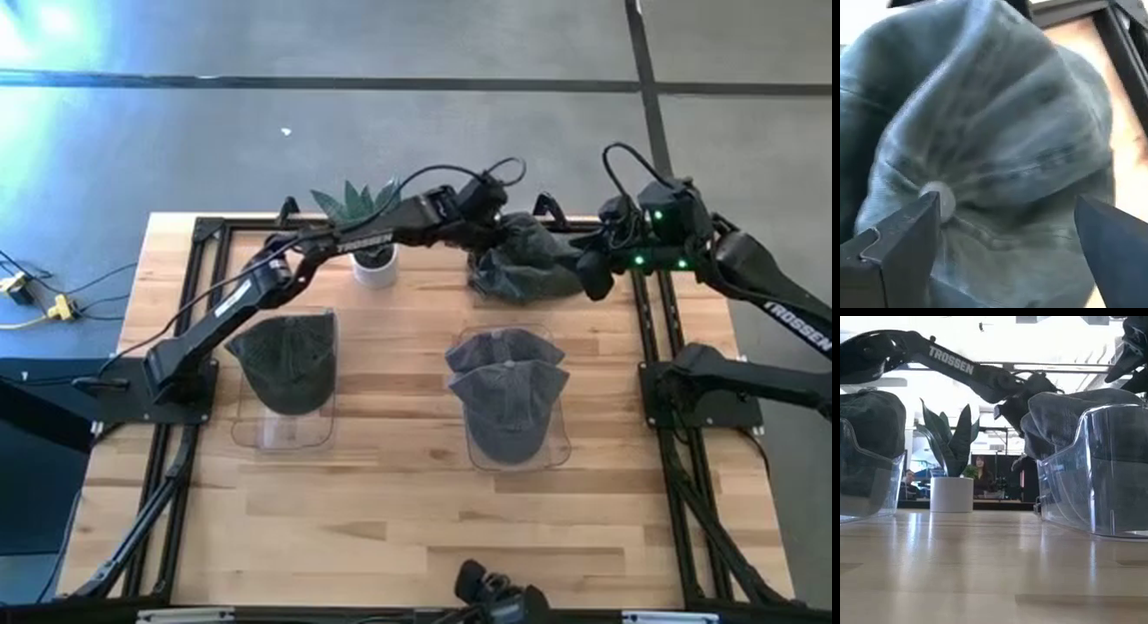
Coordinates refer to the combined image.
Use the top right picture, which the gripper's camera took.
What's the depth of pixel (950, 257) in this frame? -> 11.4 centimeters
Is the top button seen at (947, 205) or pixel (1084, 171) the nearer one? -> the top button seen at (947, 205)
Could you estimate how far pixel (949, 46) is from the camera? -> 11.9 centimeters
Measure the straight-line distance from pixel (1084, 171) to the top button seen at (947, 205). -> 7.7 centimeters
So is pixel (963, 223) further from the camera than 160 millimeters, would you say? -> no
